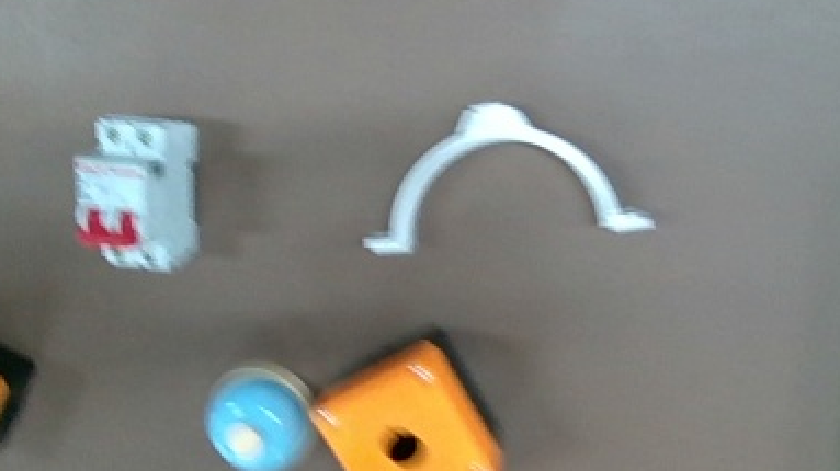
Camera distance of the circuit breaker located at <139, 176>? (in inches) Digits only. 17
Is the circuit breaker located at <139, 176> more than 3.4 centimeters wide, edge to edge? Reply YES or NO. YES
